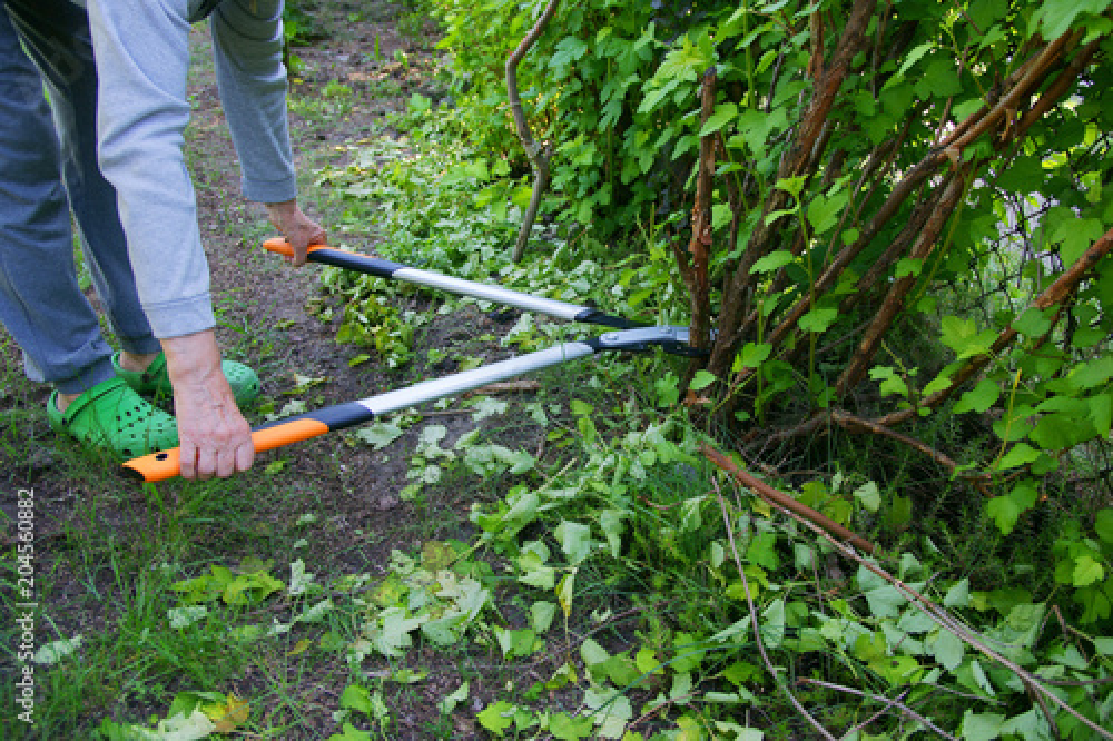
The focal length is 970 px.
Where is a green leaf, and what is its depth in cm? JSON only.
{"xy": [1060, 430], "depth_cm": 79.4}
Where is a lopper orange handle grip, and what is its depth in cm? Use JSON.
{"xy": [259, 439], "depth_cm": 95.8}
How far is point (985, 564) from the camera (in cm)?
95.5
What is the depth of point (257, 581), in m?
0.998
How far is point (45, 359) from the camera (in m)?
1.108
